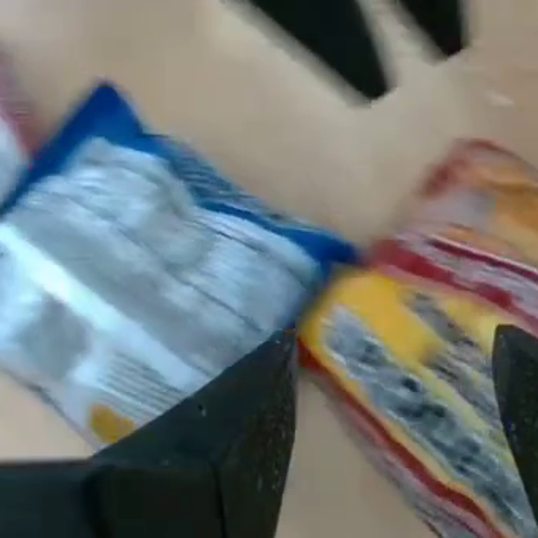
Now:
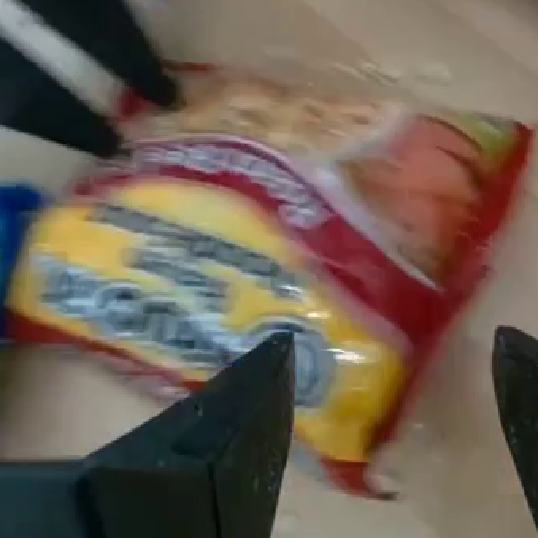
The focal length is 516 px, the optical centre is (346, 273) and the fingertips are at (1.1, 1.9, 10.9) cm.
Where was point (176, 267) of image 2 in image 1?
[470, 386]
